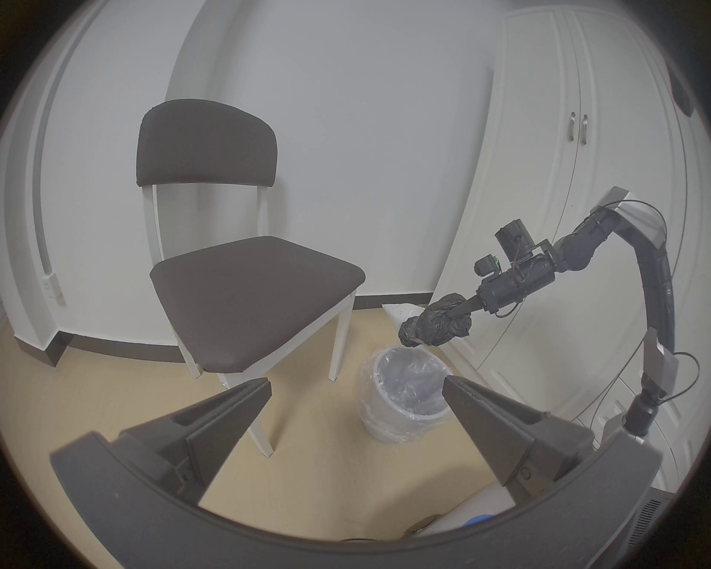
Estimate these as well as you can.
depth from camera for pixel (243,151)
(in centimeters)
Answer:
Looking through the camera, pixel (243,151) is about 39.4cm away.
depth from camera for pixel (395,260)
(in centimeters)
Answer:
Looking through the camera, pixel (395,260) is about 101.3cm away.
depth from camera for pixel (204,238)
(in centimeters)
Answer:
Looking through the camera, pixel (204,238) is about 62.5cm away.
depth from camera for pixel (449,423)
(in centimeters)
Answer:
Looking through the camera, pixel (449,423) is about 55.1cm away.
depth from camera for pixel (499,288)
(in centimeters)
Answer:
Looking through the camera, pixel (499,288) is about 26.9cm away.
